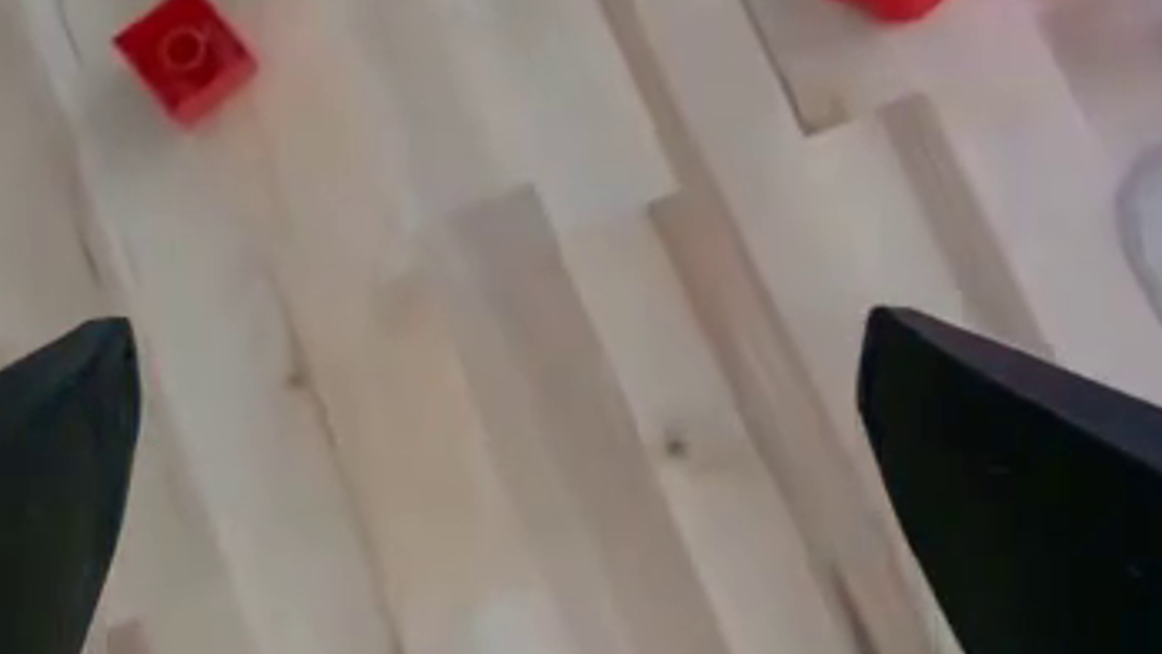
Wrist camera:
For grasp planning: is the width of the small red square block seen at [185, 51] less than 10 mm? -> No
Keeping the camera still, which direction would the small red square block seen at [185, 51] have to move to be centred left-to-right in the image? Answer left or right. -> Right
